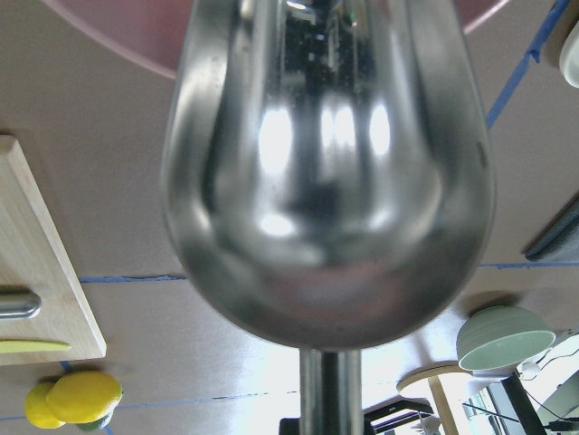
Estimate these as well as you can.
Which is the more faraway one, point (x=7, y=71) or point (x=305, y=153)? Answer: point (x=7, y=71)
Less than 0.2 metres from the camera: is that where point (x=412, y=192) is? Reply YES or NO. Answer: YES
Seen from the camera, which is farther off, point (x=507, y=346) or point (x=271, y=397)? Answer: point (x=271, y=397)
